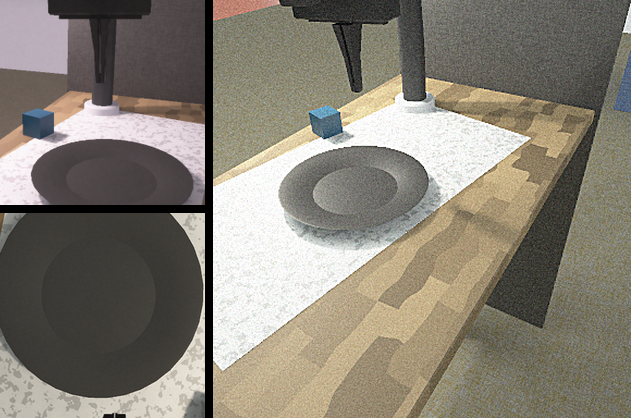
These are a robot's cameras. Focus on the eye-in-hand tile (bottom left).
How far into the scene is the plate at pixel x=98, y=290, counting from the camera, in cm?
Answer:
26.9 cm from the camera.
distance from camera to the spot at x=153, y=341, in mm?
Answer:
Roughly 256 mm.
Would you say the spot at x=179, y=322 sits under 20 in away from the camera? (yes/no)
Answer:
yes
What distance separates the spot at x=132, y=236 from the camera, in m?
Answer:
The spot at x=132, y=236 sits about 0.256 m away.
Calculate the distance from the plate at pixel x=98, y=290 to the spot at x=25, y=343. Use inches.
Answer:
Roughly 4.2 in.
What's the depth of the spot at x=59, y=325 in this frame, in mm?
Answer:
I'd estimate 279 mm.
